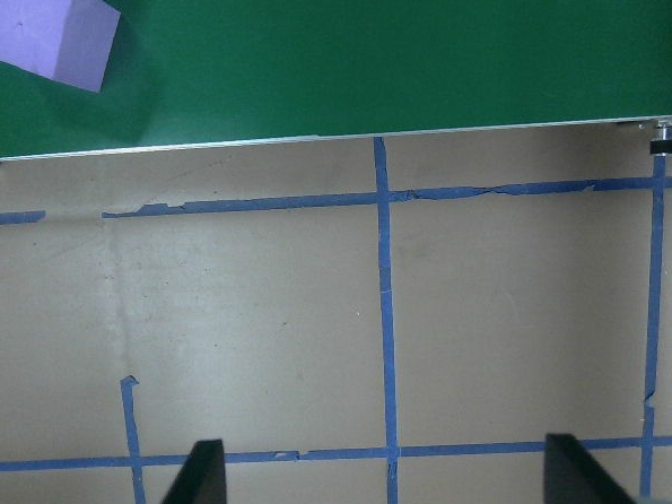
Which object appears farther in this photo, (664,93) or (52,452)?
(52,452)

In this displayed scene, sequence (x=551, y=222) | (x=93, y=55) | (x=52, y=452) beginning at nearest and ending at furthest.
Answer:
(x=93, y=55), (x=551, y=222), (x=52, y=452)

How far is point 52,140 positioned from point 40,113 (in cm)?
2.1

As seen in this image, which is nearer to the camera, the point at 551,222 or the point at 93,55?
the point at 93,55

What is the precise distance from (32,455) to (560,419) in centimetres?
50.4

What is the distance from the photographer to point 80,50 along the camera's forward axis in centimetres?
35.9

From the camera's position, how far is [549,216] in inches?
17.91

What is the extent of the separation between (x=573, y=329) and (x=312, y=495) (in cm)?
29.0

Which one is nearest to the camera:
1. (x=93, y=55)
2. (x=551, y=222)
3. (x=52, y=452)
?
(x=93, y=55)

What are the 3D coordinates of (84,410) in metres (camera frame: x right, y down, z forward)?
(-0.238, 0.150, 0.495)

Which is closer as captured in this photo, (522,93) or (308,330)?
(522,93)

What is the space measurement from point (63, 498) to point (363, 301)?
1.156ft

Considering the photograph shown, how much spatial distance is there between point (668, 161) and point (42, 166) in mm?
545

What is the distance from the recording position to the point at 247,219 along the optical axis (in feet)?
1.52

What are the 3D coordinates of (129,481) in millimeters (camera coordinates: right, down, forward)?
(-200, 222, 504)

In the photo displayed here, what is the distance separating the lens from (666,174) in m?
0.45

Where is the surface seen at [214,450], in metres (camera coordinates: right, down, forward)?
(-0.032, 0.052, 0.138)

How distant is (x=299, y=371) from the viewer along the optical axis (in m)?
0.48

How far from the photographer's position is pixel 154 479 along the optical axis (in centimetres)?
50.3

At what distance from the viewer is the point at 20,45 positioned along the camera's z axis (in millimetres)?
344

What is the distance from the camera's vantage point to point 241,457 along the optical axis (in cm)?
49.6

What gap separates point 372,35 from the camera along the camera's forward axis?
37.4 centimetres

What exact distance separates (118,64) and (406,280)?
28.6 cm
